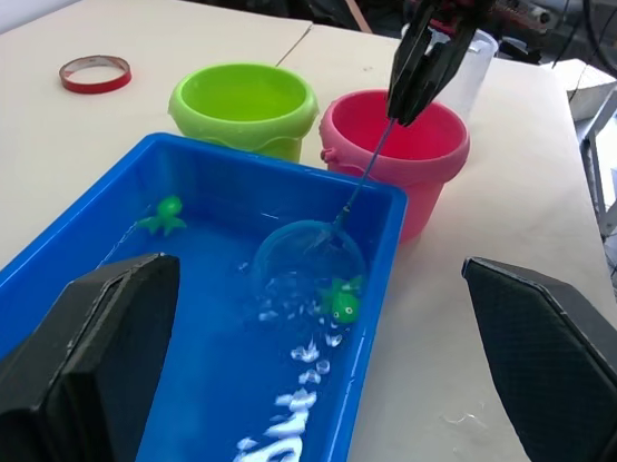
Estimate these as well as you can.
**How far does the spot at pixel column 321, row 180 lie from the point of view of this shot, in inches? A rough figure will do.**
It's roughly 12 in from the lens.

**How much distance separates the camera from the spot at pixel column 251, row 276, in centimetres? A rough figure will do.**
31 cm, roughly.

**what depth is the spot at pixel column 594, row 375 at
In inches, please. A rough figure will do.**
It's roughly 2 in from the lens.

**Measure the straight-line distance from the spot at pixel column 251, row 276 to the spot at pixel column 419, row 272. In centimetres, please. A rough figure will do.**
Straight line: 13 cm.

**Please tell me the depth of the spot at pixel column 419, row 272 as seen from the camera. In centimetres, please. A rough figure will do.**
The depth is 34 cm.

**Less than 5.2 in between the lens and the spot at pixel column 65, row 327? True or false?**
True

